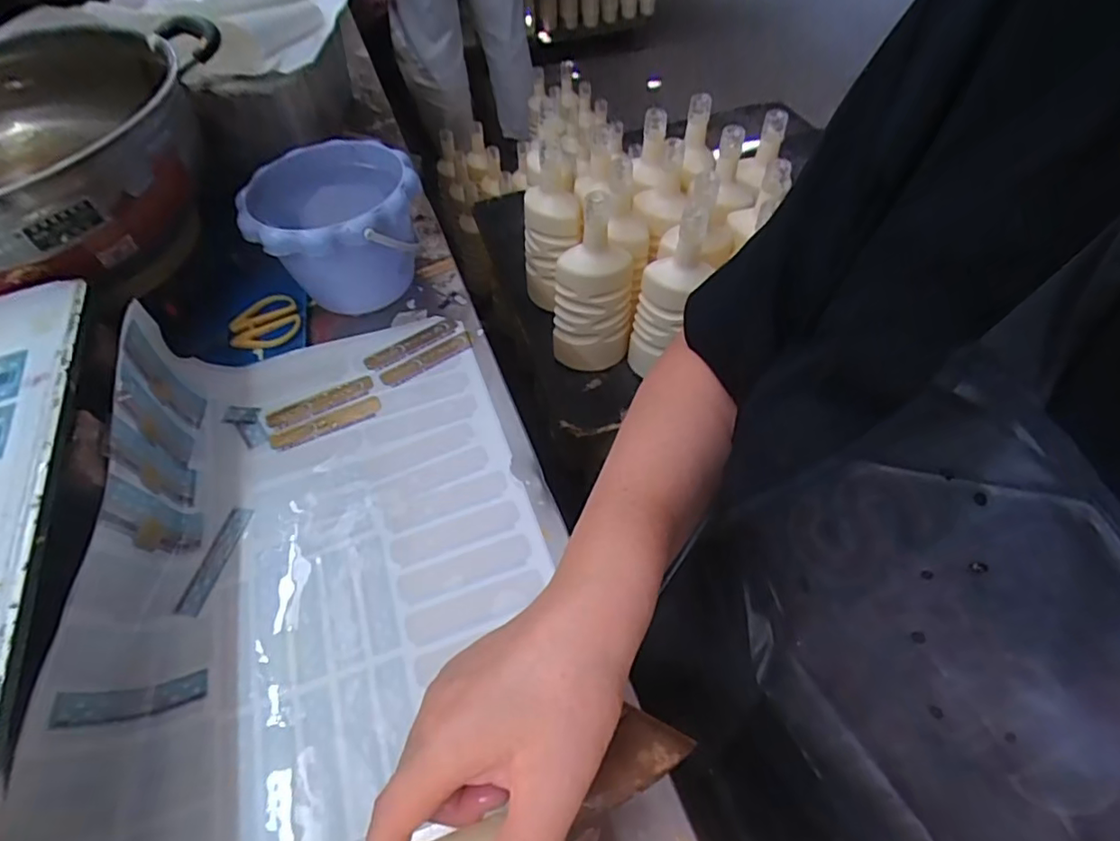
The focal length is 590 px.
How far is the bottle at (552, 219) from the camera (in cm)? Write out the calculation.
Edge pixels: (552, 144), (552, 311)
Real size ≈ 25.1 cm
Size in the image = 311 - 144 = 167 px
Distance from the camera = focal length * real size / size in the image = 590 * 25.1 / 167 = 88.7 cm
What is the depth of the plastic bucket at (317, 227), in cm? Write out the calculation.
Edge pixels: (237, 225), (414, 226)
Real size ≈ 16.6 cm
Size in the image = sqrt((414 - 237)^2 + (226 - 225)^2) = 177 px
Distance from the camera = focal length * real size / size in the image = 590 * 16.6 / 177 = 55.3 cm
